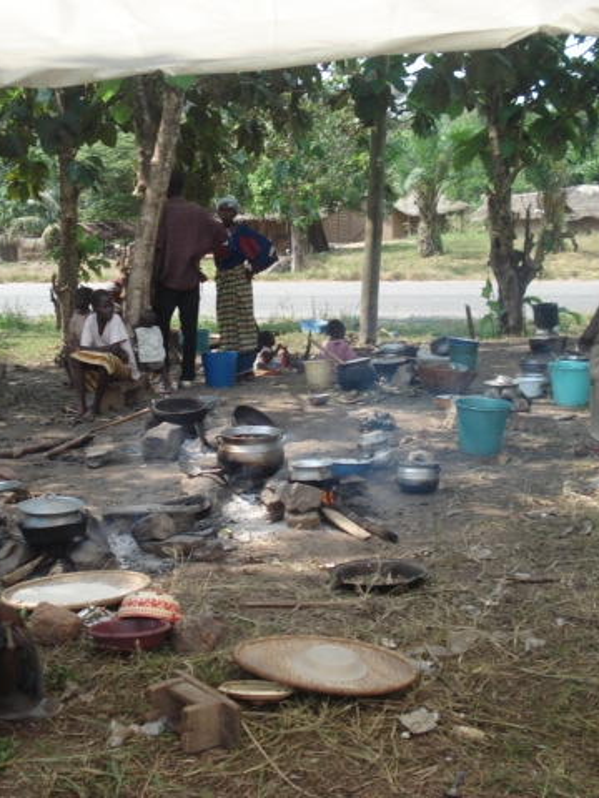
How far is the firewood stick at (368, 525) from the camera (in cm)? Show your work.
Edges: (330, 509), (398, 540)
True span ~ 42.0 cm
Span in pixels = sqrt((398 - 330)**2 + (540 - 509)**2) = 75 px
Focal length ~ 990 px
Distance from the camera = focal length * true span / span in pixels = 990 * 42.0 / 75 = 554.4 cm
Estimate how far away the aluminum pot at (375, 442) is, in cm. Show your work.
Edges: (357, 444), (390, 444)
True span ~ 23.3 cm
Span in pixels = 390 - 357 = 33 px
Distance from the camera = focal length * true span / span in pixels = 990 * 23.3 / 33 = 699.0 cm
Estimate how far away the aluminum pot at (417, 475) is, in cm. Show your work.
Edges: (395, 477), (440, 477)
True span ~ 28.0 cm
Span in pixels = 440 - 395 = 45 px
Distance from the camera = focal length * true span / span in pixels = 990 * 28.0 / 45 = 616.0 cm
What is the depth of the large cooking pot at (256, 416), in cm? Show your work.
Edges: (232, 421), (274, 422)
True span ~ 30.9 cm
Span in pixels = sqrt((274 - 232)**2 + (422 - 421)**2) = 42 px
Distance from the camera = focal length * true span / span in pixels = 990 * 30.9 / 42 = 728.4 cm
